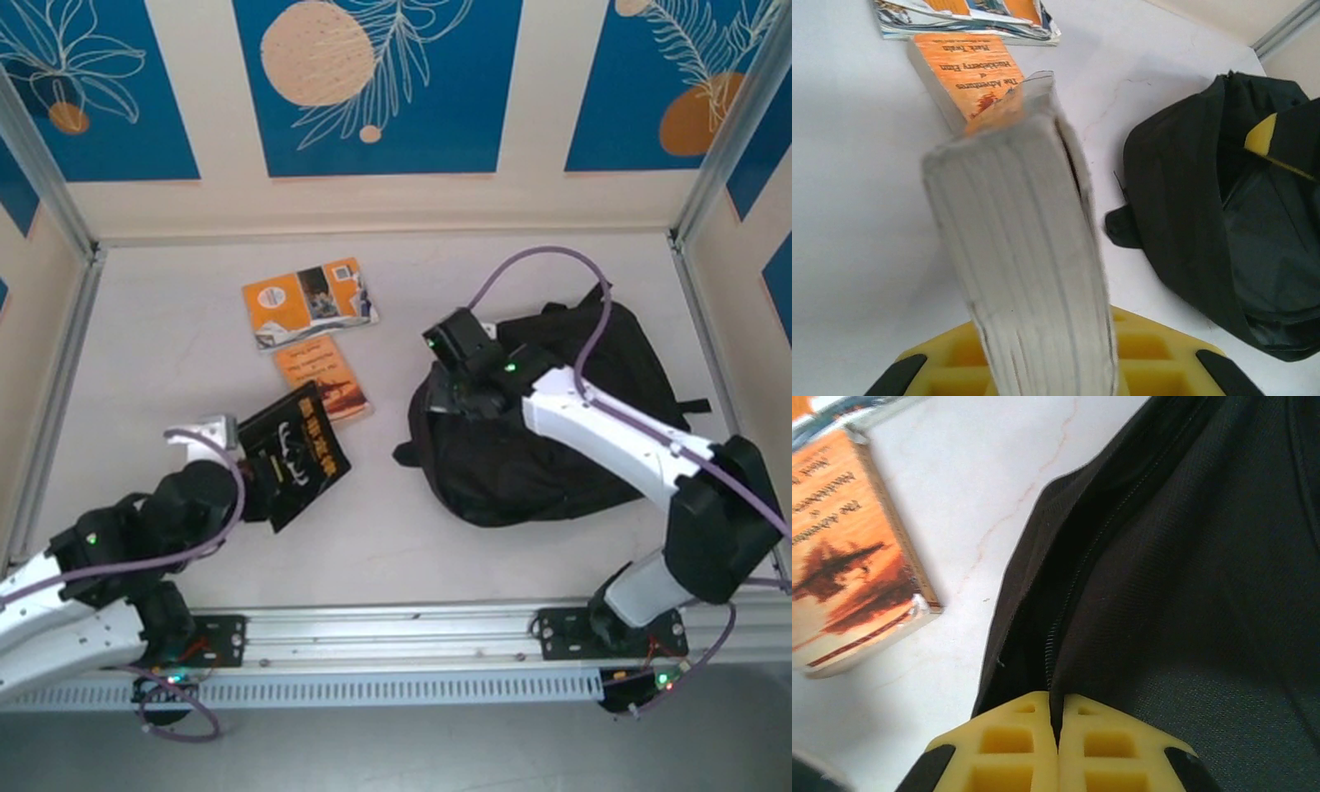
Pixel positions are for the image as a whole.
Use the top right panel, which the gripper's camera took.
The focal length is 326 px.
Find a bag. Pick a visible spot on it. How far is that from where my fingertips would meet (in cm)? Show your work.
Where the fingertips would meet: pixel (1061, 318), depth ≈ 9.4 cm
Bag: pixel (1221, 223), depth ≈ 27.7 cm
Ahead = object depth - fingertip depth = 27.7 - 9.4 = 18.3 cm
Right of the fingertips ≈ 14.0 cm
Down from the fingertips ≈ -1.2 cm
Total distance = √(ahead² + right² + down²) = √(18.3² + 14.0² + (-1.2)²) = 23.1 cm
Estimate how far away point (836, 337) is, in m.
0.214
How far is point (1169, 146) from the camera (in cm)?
33.3
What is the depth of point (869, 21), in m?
0.327
